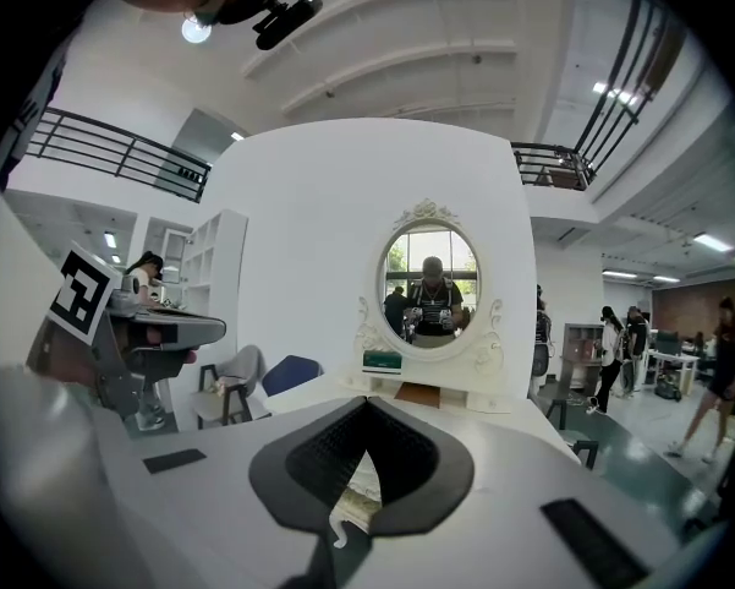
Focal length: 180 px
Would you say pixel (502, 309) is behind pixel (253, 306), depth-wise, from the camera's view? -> no
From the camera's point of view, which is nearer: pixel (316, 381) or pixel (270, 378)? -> pixel (316, 381)
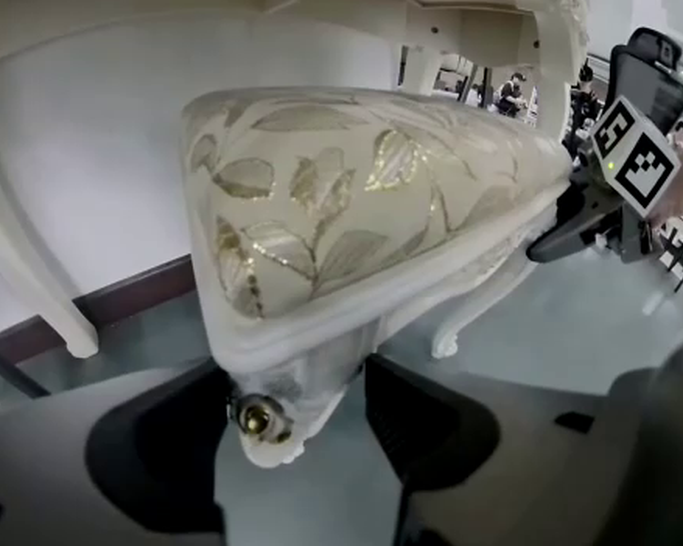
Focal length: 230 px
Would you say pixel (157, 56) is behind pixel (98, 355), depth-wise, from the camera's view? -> no
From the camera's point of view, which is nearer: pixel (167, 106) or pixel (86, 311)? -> pixel (167, 106)
